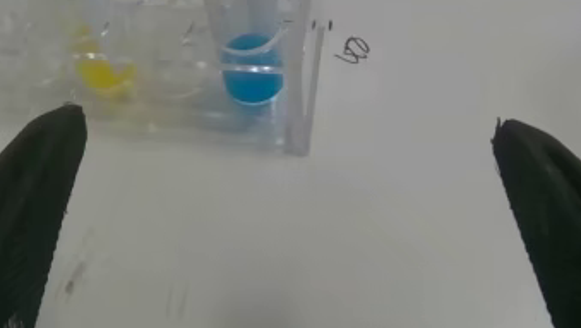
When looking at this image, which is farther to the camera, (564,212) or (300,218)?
(300,218)

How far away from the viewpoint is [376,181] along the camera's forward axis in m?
0.273

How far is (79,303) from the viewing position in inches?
9.82

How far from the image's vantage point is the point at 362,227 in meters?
0.262

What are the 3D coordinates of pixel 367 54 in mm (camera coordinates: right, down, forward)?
(41, -60, 306)

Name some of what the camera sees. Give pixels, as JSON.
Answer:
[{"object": "clear round-bottomed blue-pigment tube", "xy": [242, 4]}]

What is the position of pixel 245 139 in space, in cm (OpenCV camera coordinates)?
(-2.3, -1.2, 28.4)

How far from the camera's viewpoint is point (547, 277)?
4.08 inches

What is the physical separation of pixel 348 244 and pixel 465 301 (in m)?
0.055

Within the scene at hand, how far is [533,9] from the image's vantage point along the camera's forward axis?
1.040 ft

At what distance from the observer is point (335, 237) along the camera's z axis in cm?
26.0

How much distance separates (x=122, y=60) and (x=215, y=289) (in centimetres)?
11.4

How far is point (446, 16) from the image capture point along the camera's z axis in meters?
0.316

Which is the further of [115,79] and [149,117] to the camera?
[149,117]

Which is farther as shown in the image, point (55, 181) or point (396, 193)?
point (396, 193)

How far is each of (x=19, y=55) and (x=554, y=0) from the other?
30.2 cm

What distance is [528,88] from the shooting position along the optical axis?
0.294 m

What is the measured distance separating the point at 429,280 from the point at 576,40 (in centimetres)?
15.8
